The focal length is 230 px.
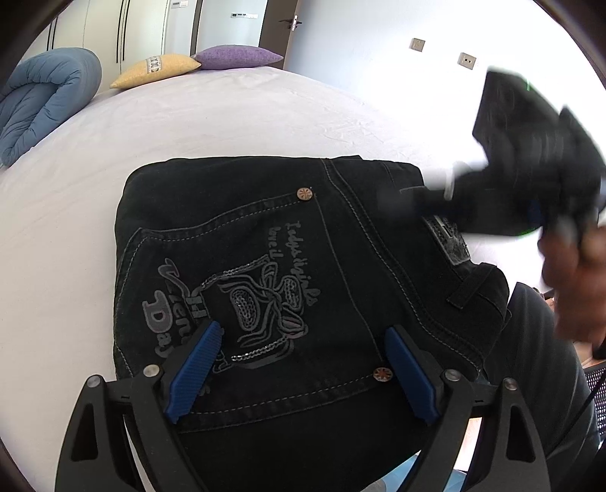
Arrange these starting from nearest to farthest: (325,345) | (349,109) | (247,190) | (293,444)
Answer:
(293,444) → (325,345) → (247,190) → (349,109)

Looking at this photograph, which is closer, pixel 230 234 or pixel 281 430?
pixel 281 430

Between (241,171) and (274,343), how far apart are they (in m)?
0.127

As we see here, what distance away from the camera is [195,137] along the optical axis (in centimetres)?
26.5

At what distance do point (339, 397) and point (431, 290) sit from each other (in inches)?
3.41

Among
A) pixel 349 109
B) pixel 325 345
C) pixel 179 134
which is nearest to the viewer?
pixel 325 345

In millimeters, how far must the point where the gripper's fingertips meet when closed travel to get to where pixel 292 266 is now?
32

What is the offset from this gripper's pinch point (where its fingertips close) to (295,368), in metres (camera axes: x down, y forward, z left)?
(0.021, -0.022, 0.005)

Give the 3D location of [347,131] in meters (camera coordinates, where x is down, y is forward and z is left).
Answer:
(-0.202, 0.328, -0.067)

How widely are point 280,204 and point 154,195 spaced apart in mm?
98

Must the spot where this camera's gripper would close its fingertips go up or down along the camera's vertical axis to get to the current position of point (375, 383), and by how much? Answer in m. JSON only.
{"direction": "down", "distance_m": 0.029}

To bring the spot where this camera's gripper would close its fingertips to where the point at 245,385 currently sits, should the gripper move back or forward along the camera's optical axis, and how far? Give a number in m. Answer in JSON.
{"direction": "back", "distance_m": 0.031}

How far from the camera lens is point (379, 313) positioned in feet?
0.421

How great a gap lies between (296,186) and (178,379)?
14.6 centimetres

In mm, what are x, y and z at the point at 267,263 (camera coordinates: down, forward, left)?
(3, 138, 22)

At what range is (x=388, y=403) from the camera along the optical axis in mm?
94

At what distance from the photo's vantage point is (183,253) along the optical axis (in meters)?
0.132

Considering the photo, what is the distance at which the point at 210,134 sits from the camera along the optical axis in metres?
0.272

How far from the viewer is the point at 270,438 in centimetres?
8.2

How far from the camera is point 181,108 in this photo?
34.9 centimetres

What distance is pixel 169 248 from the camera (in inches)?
5.12

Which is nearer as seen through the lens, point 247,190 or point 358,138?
point 247,190

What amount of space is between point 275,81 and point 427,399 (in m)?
0.779

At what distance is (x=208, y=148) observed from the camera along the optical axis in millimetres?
246

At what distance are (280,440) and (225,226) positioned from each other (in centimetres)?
12.8

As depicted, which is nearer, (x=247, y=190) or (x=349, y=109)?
(x=247, y=190)

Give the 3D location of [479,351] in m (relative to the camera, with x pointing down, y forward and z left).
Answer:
(0.054, 0.099, -0.101)
